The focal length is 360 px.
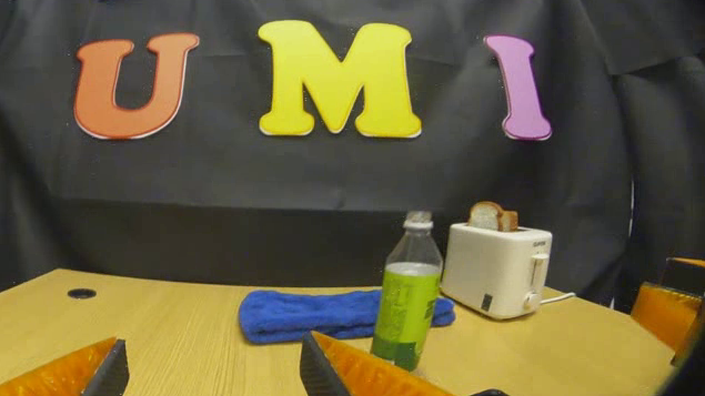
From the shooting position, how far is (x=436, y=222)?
0.74 meters

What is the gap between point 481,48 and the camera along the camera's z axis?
772 mm

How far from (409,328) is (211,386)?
0.21 m

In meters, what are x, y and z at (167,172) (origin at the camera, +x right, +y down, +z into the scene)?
(-0.363, -0.059, 0.630)

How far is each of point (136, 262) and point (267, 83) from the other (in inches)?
19.87

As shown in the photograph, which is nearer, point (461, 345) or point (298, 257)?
point (461, 345)

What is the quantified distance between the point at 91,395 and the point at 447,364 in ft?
1.33

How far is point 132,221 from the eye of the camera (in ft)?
1.99

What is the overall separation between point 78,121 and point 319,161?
545 millimetres

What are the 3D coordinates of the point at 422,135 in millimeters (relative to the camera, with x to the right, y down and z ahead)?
(154, -143, 733)

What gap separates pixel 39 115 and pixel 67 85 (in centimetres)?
10.8

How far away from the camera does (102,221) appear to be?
59.1 cm

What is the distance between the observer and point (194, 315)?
1.560 feet

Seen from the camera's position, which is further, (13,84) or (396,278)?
(13,84)

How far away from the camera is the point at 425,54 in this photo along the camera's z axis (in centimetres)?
74.6

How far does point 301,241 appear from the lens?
680 mm

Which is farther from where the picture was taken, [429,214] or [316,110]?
[316,110]

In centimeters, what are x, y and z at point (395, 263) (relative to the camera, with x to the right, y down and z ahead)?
(4.4, 6.9, 33.6)

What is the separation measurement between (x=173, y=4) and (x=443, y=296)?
0.94 metres

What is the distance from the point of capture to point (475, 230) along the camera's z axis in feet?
1.98

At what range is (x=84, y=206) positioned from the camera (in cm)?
58.1
